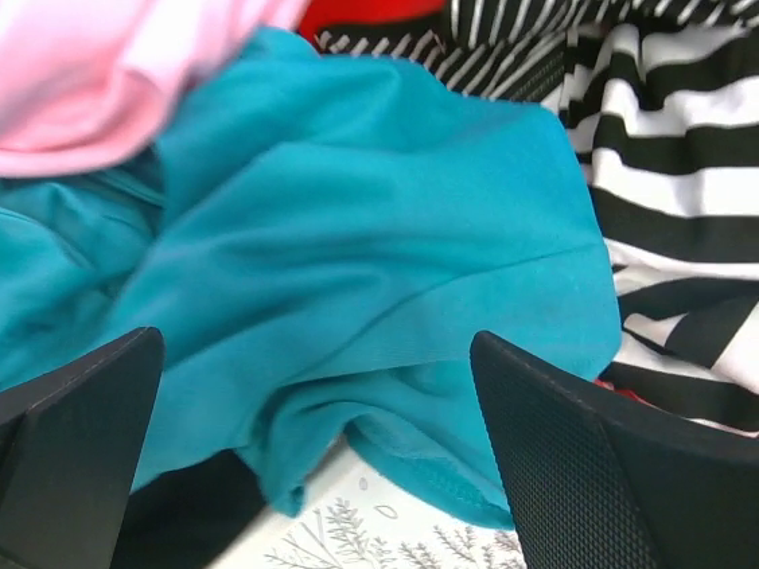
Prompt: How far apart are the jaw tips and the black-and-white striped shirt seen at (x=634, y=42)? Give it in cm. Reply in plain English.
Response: The black-and-white striped shirt seen at (x=634, y=42) lies roughly 22.4 centimeters from the fingertips.

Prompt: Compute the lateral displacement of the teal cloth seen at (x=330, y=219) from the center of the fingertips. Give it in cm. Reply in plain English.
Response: Relative to the jaws, the side-to-side position of the teal cloth seen at (x=330, y=219) is 0.5 centimeters to the right.

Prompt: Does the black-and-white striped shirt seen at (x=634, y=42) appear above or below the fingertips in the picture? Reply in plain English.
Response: In the picture, the black-and-white striped shirt seen at (x=634, y=42) is above the fingertips.

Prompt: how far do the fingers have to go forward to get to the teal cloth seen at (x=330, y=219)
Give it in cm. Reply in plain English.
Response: The approach depth from the fingertips to the teal cloth seen at (x=330, y=219) is about 4.7 centimeters.

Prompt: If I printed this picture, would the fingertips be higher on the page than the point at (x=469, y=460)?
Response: Yes.

